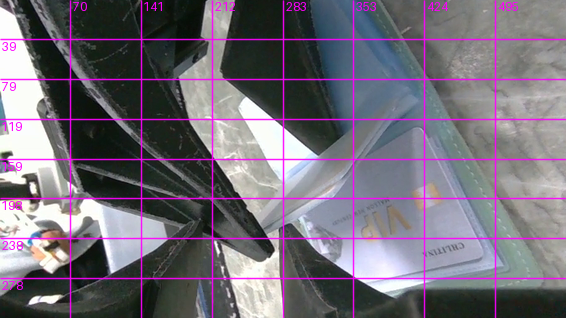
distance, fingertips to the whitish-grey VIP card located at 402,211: 7 centimeters
